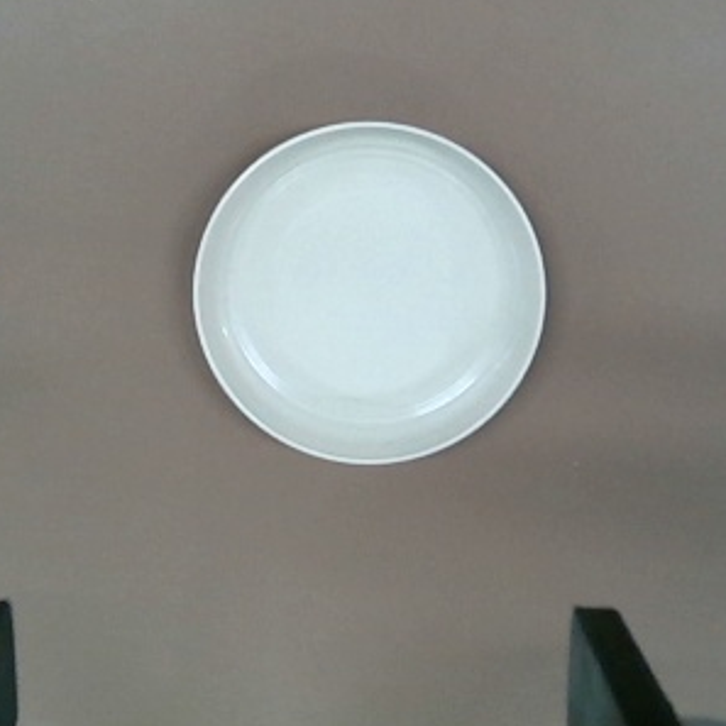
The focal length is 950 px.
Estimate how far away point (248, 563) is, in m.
0.599
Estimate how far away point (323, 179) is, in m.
0.537
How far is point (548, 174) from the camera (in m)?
0.540
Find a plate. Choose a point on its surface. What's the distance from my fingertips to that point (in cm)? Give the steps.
Where the fingertips would meet: at (300, 629), depth ≈ 16.4 cm
Plate: at (370, 279), depth ≈ 55.2 cm
Ahead = object depth − fingertip depth = 55.2 − 16.4 = 38.8 cm
Right of the fingertips ≈ 1.5 cm
Down from the fingertips ≈ -6.3 cm
Distance = √(ahead² + right² + down²) = √(38.8² + 1.5² + (-6.3)²) = 39.3 cm
